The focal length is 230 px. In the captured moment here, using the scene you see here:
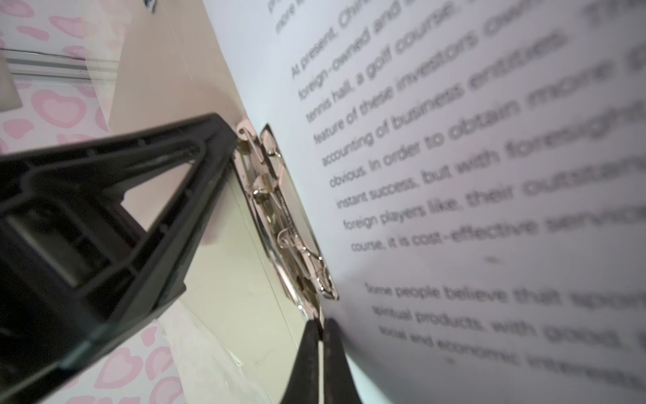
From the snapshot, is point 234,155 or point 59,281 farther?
point 234,155

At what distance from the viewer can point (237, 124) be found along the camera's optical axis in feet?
0.341

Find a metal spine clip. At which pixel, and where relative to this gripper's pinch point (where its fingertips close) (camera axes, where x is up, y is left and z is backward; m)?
[280,202], offset (0.050, 0.017, -0.004)

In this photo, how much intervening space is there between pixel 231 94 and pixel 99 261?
0.249ft

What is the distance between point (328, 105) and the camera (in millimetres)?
63

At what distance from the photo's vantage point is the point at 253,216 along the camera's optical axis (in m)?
0.113

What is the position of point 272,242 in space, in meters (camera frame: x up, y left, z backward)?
(-0.018, 0.023, -0.107)

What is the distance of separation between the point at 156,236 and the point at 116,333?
32 millimetres

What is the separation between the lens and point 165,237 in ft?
0.300

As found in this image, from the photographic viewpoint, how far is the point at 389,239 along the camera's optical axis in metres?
0.066

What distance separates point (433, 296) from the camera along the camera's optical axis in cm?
6.2

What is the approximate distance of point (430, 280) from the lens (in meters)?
0.061

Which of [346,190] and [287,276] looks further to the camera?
[287,276]

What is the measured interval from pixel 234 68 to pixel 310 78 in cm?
4.4

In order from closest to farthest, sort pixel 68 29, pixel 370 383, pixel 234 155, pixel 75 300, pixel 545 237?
1. pixel 545 237
2. pixel 75 300
3. pixel 370 383
4. pixel 234 155
5. pixel 68 29

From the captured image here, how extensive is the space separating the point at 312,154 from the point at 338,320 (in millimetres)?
62

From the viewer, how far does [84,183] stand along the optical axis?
0.270 feet

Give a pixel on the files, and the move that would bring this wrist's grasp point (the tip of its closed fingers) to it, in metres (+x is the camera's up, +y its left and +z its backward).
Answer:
[490,175], offset (0.055, -0.033, 0.051)

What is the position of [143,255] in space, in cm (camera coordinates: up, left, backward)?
(-1.8, 6.6, -8.4)
